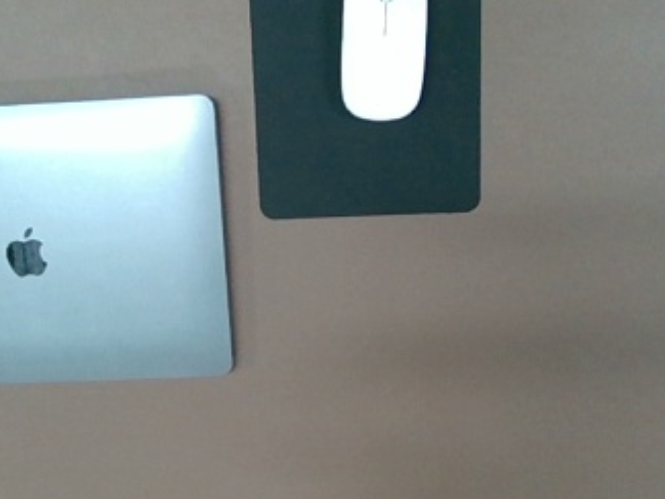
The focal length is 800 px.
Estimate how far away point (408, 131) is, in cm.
58.3
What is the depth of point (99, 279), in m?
0.608
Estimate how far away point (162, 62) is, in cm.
57.6
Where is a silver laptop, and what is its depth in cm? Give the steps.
Location: (31, 242)
Edges: (12, 107), (28, 381)
Apparent size = √((28 − 12)² + (381 − 107)²) = 274 px
True size ≈ 21.1 cm
Depth = focal length × true size / apparent size = 800 × 21.1 / 274 = 61.6 cm
